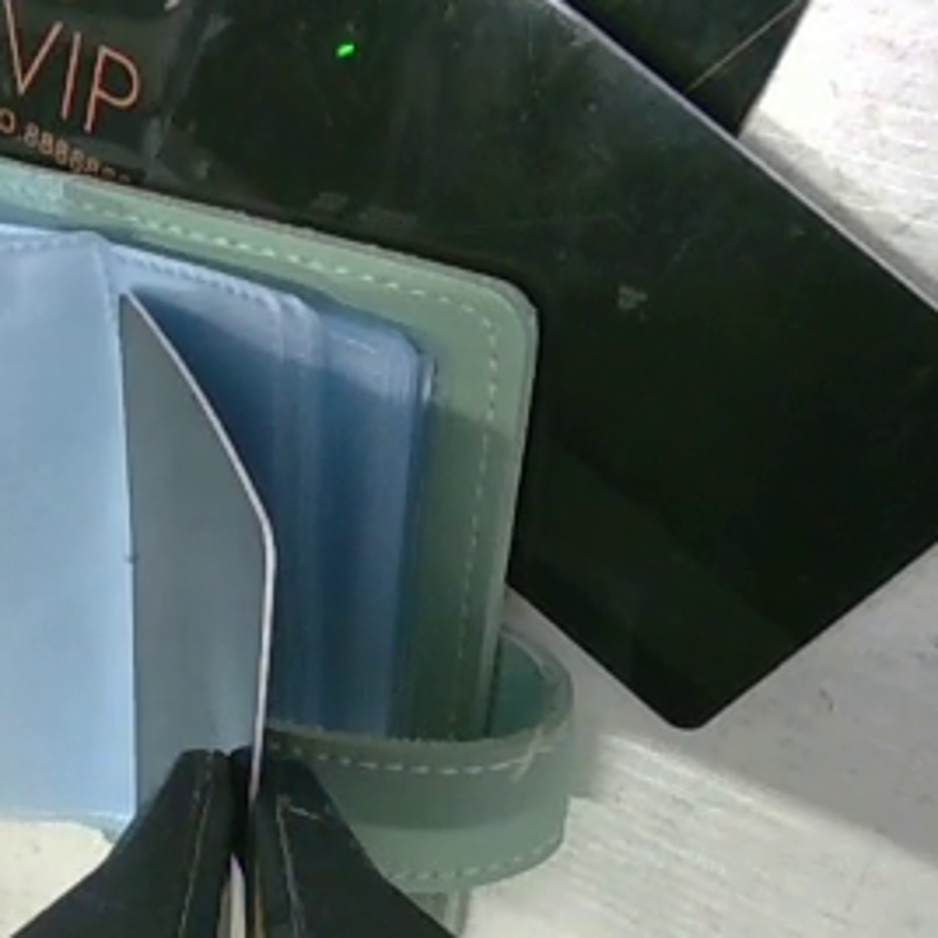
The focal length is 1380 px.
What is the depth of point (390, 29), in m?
0.130
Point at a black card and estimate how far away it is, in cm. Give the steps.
Position in the image: (771, 425)
Opposite edges: (212, 21), (883, 582)
Apparent span = sqrt((883 - 212)^2 + (582 - 21)^2) = 875 px
True span: about 8.6 cm
Distance from the camera = focal length * true span / apparent span = 1380 * 8.6 / 875 = 13.6 cm
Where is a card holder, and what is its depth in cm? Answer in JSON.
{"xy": [453, 792], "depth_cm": 15.0}
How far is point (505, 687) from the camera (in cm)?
15.7
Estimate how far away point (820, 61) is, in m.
0.112
